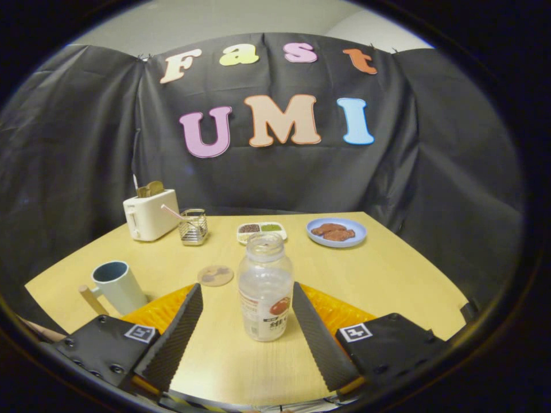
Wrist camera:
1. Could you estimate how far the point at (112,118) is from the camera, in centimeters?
Approximately 64.9 centimeters.
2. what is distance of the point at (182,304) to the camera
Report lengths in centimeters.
About 9.3 centimeters from the camera.
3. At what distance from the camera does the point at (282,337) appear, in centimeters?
Estimated at 20.4 centimeters.
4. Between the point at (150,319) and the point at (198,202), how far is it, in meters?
Somewhere around 0.958 meters.
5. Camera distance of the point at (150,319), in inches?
Close to 2.7 inches.
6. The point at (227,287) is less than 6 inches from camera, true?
no
